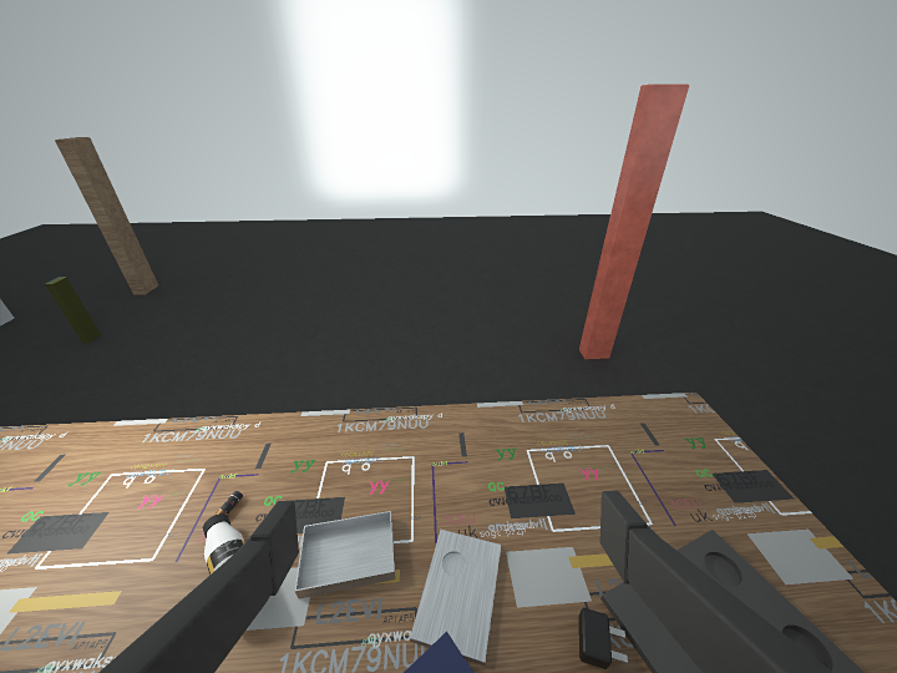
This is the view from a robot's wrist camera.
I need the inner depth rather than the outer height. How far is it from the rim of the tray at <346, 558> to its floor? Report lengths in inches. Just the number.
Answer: 0.7
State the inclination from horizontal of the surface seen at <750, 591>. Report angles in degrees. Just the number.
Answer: 0
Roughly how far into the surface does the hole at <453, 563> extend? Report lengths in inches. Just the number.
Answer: 0.2
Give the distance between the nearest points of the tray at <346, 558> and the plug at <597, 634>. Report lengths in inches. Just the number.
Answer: 8.7
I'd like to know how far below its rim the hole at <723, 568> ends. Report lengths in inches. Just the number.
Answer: 0.3
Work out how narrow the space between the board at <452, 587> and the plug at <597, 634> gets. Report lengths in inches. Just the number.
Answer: 3.8
